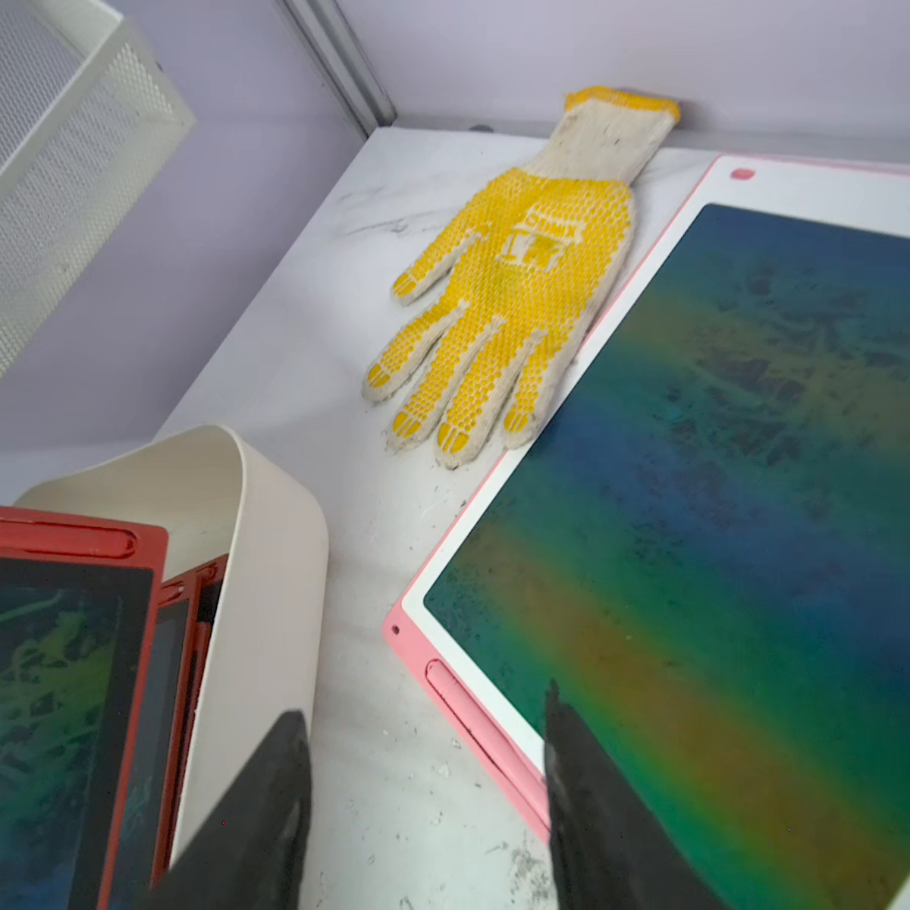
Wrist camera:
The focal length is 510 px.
Operator: how much do i slide the jaws over and up or down so they're lined up on the yellow-dotted knit glove at pixel (537, 241)
(in m)
Robot: 0.066 m to the right / 0.054 m up
Operator: Distance, please: fingertips to the tablet at pixel (810, 547). (in m)
Robot: 0.163 m
Operator: Is the gripper going to be short of the yellow-dotted knit glove at pixel (537, 241) even after moving 0.37 m in the direction it points? Answer yes or no.
Robot: no
